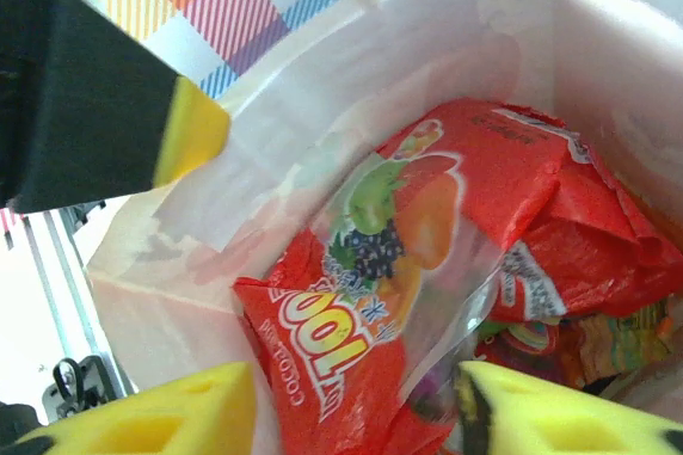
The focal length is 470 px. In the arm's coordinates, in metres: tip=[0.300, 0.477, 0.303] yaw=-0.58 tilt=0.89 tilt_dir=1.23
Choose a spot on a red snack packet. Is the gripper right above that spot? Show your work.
Red snack packet: pixel (450, 196)
Spot straight below the gripper: (408, 393)
Gap right in the image ≈ 0.019 m
Gap up in the image ≈ 0.060 m
Image right, in the arm's axes = (cos(yaw), sin(yaw)) = (cos(-0.58), sin(-0.58)) = (0.836, -0.548)
Image up, in the arm's axes = (-sin(yaw), cos(yaw)) = (0.548, 0.836)
Move = gap right · image right + gap up · image up = 0.019 · (0.836, -0.548) + 0.060 · (0.548, 0.836) = (0.049, 0.040) m
Target = tip + move = (0.300, 0.477) + (0.049, 0.040) = (0.349, 0.517) m
Distance to move = √(0.049² + 0.040²) = 0.063 m
Lined up (within 0.02 m)? 0.063 ≥ 0.02, so no
